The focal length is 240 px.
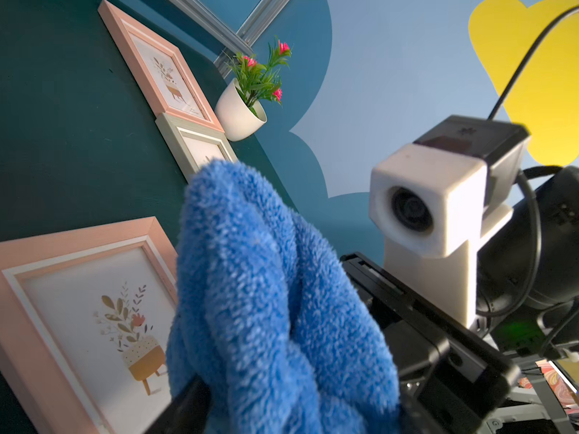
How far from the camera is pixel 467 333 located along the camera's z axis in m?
0.115

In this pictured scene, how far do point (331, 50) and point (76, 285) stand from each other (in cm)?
62.7

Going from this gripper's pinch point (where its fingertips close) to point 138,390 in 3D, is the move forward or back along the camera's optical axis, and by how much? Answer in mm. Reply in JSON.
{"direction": "forward", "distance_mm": 98}

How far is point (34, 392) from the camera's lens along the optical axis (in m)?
0.148

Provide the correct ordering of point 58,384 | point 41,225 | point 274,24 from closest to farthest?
point 58,384 → point 41,225 → point 274,24

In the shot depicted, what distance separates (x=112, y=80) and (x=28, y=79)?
0.316 feet

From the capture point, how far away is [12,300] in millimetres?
161

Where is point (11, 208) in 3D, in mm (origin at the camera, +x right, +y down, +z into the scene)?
(-212, -6, 189)

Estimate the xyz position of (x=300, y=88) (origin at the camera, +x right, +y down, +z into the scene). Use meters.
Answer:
(0.029, -0.299, 0.615)

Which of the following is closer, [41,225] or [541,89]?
[41,225]

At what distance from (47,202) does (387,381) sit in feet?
0.909

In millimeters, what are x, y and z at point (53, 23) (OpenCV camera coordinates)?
(-278, -214, 300)

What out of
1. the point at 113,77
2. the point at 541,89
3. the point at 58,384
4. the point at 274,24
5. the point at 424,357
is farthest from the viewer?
the point at 274,24

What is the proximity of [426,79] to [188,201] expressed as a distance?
622 millimetres

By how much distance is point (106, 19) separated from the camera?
1.201 feet

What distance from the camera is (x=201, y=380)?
0.063m

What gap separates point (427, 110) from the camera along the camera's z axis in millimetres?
532

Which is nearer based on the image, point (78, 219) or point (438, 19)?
point (78, 219)

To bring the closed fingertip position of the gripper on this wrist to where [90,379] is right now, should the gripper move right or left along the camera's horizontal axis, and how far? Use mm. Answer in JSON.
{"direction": "left", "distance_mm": 145}

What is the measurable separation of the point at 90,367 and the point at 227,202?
202 millimetres

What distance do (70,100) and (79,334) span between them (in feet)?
0.758

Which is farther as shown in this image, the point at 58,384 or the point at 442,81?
the point at 442,81

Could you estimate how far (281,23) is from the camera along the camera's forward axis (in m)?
0.608

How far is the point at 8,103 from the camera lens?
221 millimetres

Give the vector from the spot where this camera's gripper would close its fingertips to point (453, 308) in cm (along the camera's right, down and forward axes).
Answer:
(8.3, -0.9, 2.9)

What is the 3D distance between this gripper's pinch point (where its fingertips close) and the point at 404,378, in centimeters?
4.9

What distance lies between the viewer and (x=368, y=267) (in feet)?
0.518
